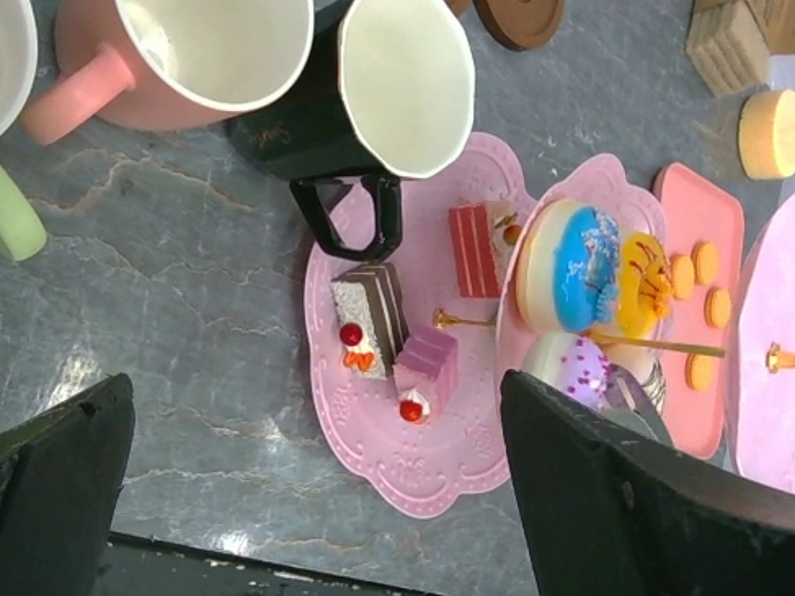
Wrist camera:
- If the pink mug at [185, 22] and the dark mug at [376, 111] exchange spots in this image, where does the dark mug at [376, 111] sit relative to the pink mug at [185, 22], left or right?
- left
- Packing a shelf left to right in the order shown in the photo, does the dark mug at [376, 111] go in before or after the pink mug at [185, 22]?
- after
